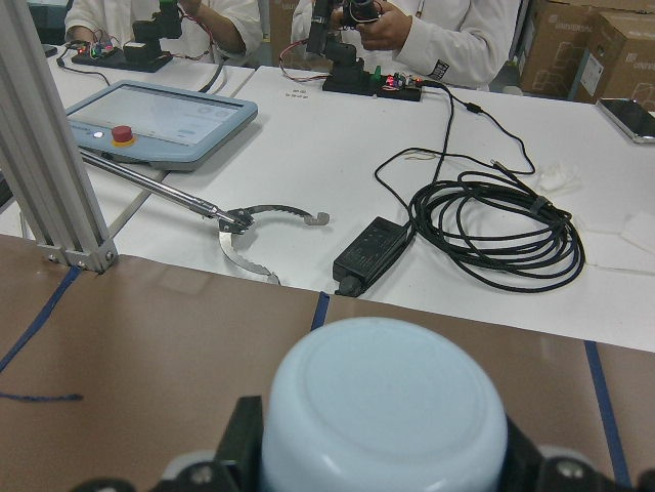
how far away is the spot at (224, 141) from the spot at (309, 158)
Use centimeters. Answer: The distance is about 14.0 cm.
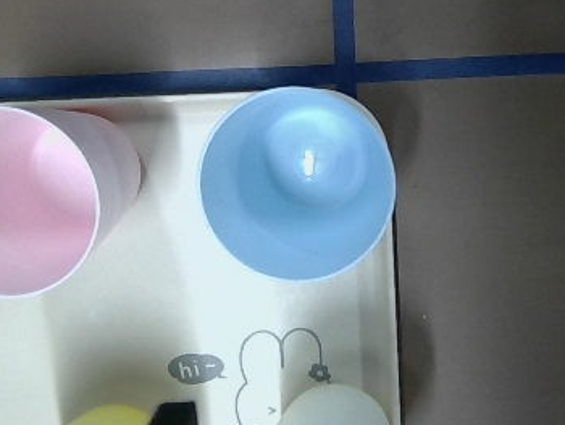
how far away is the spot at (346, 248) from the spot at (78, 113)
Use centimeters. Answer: The distance is about 13.8 cm.
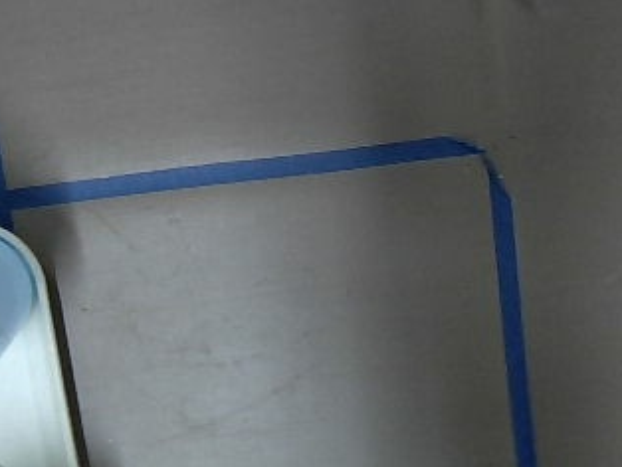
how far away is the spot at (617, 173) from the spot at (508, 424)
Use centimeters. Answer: The distance is about 13.4 cm.
